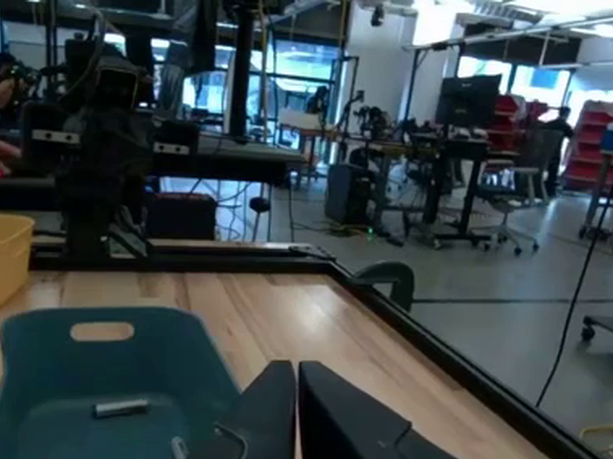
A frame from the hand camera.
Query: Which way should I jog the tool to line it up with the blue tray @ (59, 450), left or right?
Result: Easy: left.
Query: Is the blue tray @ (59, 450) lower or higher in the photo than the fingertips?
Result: The blue tray @ (59, 450) is lower in the photo.
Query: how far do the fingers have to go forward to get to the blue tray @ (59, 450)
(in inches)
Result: Approx. 8.0 inches.
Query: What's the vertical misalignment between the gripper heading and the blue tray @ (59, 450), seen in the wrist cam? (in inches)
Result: Looks like 6.8 inches down.
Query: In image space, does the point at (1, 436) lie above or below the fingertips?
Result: In the picture, the point at (1, 436) is below the fingertips.
